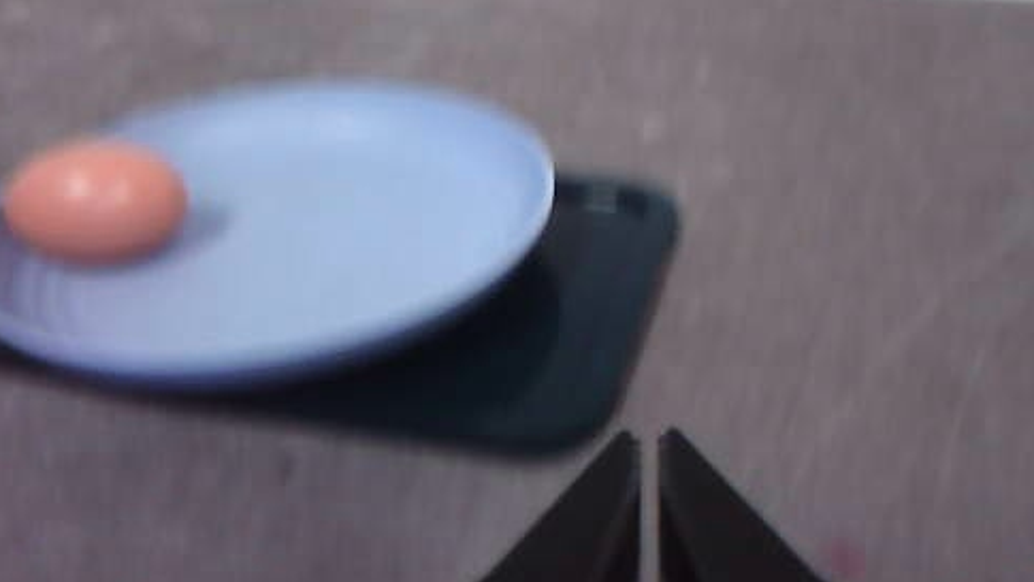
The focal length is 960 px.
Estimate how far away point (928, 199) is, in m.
0.428
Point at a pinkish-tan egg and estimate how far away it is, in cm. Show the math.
Pixel: (94, 199)
Opposite edges: (94, 139), (94, 261)
Size in pixels = 261 − 139 = 122 px
Physical size ≈ 4.5 cm
Distance from the camera = focal length × physical size ÷ size in pixels = 960 × 4.5 ÷ 122 = 35.4 cm
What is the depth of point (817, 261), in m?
0.382
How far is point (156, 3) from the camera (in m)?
0.606
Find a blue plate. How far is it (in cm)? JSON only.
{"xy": [359, 207], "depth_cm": 38.6}
